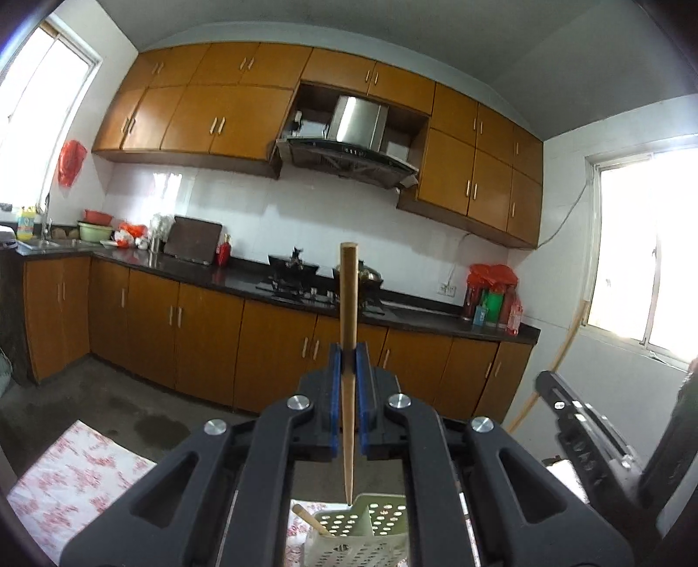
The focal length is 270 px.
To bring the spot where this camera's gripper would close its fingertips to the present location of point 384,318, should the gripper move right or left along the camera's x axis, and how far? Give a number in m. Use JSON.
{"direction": "right", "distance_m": 0.194}

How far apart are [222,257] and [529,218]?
2.223 metres

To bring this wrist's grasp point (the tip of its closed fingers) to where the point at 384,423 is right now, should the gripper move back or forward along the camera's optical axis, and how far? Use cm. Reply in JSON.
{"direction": "back", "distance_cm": 5.4}

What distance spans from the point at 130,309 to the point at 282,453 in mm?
1625

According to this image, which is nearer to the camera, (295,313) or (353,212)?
(295,313)

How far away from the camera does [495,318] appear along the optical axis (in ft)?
5.882

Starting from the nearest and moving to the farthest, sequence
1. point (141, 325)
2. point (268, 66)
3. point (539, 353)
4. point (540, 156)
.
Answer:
point (141, 325), point (268, 66), point (539, 353), point (540, 156)

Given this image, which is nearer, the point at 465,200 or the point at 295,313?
the point at 295,313

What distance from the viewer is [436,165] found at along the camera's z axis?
149.1 centimetres

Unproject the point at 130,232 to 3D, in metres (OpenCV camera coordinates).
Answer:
(-1.613, -0.389, 1.481)

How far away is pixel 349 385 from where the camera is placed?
11.6cm

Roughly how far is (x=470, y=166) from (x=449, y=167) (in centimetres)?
16.9

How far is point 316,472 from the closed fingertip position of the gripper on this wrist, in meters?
1.253

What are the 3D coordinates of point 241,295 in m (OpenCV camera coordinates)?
(-0.514, 0.051, 1.234)

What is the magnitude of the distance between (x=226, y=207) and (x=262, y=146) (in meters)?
0.566

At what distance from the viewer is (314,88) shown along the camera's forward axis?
1.383m

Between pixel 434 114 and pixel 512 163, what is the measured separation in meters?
0.695

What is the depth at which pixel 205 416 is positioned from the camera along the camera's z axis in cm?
119.0

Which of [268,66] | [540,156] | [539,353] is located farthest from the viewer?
[540,156]

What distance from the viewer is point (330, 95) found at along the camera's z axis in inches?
56.99

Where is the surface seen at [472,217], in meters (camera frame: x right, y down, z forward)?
(0.808, -0.434, 1.563)

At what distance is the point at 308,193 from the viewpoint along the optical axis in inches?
69.24

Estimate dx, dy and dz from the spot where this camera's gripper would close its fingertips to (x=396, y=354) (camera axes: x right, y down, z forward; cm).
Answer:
(25.9, 33.9, 124.6)

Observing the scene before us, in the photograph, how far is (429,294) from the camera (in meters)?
1.946

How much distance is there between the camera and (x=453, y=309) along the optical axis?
196.9 cm

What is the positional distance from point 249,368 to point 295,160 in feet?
4.268

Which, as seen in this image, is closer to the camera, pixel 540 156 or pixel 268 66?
pixel 268 66
